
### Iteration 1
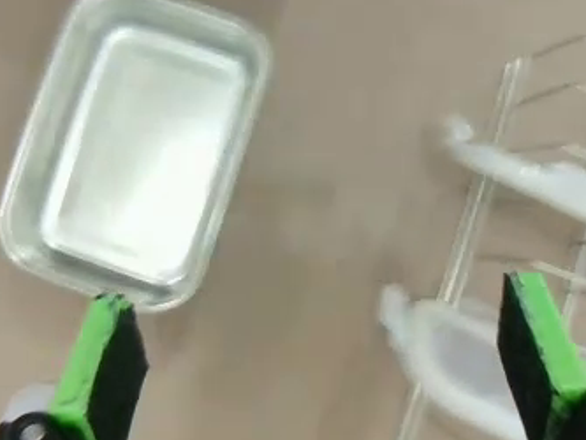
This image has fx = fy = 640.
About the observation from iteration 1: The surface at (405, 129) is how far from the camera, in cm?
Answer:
The surface at (405, 129) sits about 45.2 cm away.

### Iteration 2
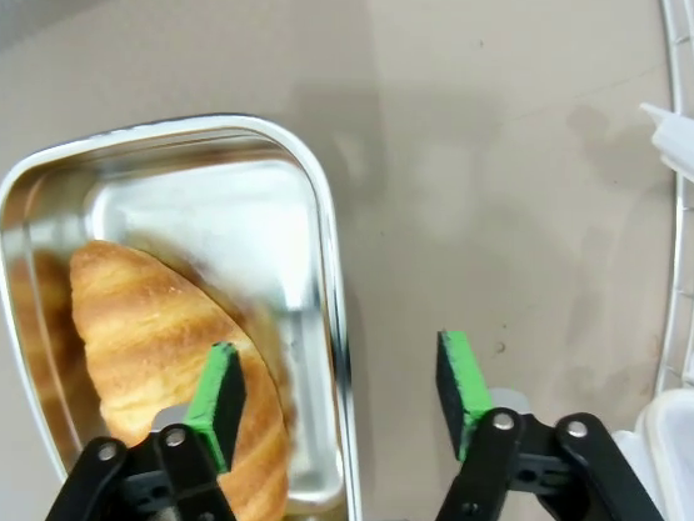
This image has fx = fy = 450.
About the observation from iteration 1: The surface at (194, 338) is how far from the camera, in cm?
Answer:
Roughly 42.8 cm from the viewpoint.
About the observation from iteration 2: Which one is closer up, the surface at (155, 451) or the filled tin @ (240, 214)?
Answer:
Should be the surface at (155, 451).
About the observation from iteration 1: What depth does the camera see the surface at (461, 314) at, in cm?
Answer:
That's 44.2 cm.
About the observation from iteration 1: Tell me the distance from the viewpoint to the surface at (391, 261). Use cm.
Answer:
The camera is 44.4 cm from the surface at (391, 261).
